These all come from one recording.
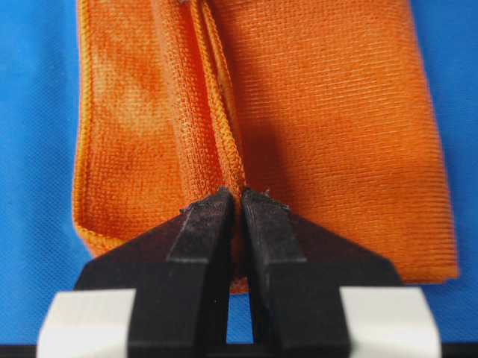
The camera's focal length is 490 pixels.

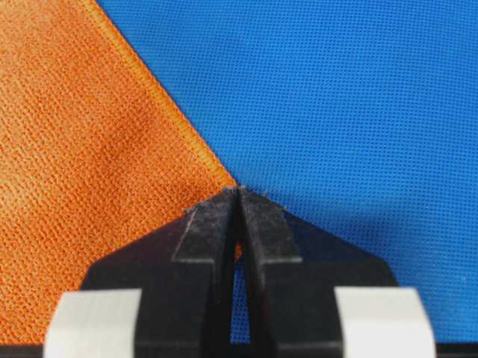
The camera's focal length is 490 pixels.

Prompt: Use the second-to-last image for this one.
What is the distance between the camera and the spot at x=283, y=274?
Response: about 85 mm

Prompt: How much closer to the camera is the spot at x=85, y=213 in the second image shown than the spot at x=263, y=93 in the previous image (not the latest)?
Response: 27 mm

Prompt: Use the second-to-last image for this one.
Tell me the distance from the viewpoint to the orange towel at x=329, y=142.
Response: about 189 mm

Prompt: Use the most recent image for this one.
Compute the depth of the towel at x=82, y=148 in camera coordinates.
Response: about 174 mm

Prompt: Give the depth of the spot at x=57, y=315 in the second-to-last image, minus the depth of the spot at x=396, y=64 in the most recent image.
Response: -102 mm

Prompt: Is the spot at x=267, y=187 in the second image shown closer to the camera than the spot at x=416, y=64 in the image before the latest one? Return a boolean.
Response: true

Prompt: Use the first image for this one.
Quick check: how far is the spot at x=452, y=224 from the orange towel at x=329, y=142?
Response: about 54 mm

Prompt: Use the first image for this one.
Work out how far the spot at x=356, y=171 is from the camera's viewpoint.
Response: about 185 mm

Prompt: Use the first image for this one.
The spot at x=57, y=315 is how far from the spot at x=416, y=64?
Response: about 173 mm

